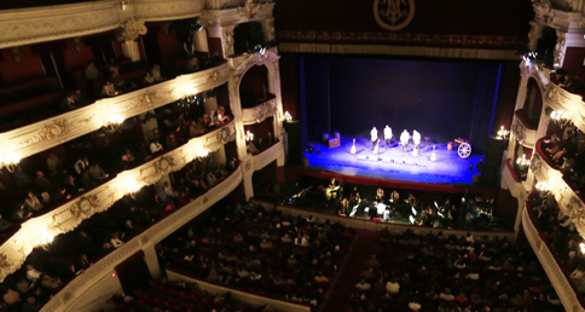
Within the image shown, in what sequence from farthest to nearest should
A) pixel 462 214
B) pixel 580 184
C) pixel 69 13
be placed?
pixel 462 214
pixel 69 13
pixel 580 184

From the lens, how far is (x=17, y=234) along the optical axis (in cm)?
984

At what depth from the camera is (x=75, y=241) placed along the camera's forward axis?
12.1m

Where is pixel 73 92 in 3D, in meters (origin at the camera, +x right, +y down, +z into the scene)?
(-5.84, -1.70, 11.97)

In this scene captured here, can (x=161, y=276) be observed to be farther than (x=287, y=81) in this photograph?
No

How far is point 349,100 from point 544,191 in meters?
11.2

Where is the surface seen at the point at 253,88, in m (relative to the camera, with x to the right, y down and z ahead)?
(-1.65, -2.90, 18.44)

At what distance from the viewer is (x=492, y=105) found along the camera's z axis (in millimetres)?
17584

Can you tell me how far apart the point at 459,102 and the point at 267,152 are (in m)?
9.18

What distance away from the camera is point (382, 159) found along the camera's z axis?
62.3ft

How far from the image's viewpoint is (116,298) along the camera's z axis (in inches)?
485

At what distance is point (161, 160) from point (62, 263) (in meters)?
3.87

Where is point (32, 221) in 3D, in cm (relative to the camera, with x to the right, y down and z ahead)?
(-587, 150, 1021)

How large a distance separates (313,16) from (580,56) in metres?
10.1

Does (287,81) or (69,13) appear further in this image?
(287,81)

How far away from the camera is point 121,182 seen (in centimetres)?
1255

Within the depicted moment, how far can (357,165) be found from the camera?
18746mm

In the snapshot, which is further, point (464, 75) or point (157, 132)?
point (464, 75)

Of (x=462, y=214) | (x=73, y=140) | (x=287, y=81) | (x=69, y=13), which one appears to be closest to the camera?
(x=69, y=13)

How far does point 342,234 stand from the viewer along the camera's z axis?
14678mm

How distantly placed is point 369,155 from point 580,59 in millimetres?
9876

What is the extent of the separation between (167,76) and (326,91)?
351 inches

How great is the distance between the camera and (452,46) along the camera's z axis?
15917mm
